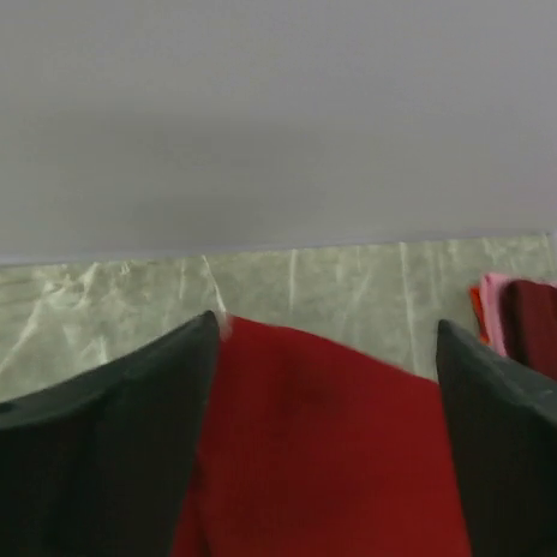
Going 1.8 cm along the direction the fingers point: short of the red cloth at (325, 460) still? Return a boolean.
True
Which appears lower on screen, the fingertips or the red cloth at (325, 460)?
The red cloth at (325, 460)
